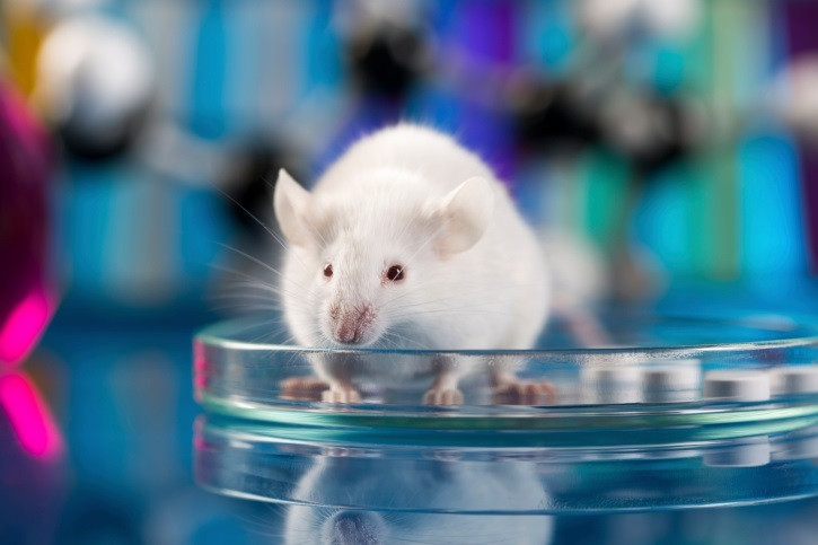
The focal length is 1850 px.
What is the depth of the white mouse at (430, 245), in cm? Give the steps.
Opposite edges: (279, 280), (551, 280)
Real size ≈ 3.8 cm
Size in pixels = 551 - 279 = 272 px
Distance = focal length × real size / size in pixels = 1850 × 3.8 / 272 = 25.8 cm
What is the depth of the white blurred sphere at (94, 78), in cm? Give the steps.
Opposite edges: (94, 14), (94, 159)
Real size ≈ 3.1 cm
Size in pixels = 159 - 14 = 145 px
Distance = focal length × real size / size in pixels = 1850 × 3.1 / 145 = 39.6 cm
